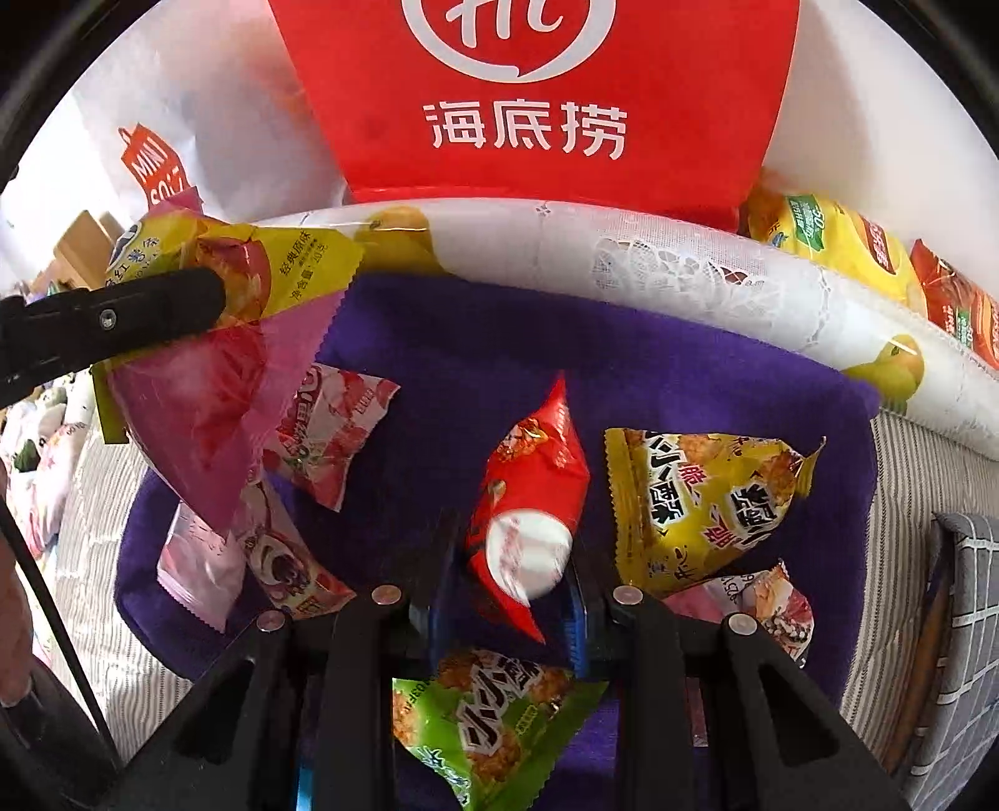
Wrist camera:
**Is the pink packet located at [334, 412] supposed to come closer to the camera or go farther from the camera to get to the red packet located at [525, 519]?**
Closer

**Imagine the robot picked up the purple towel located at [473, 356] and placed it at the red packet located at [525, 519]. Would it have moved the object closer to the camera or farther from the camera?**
Closer

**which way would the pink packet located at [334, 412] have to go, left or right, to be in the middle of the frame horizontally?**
Right

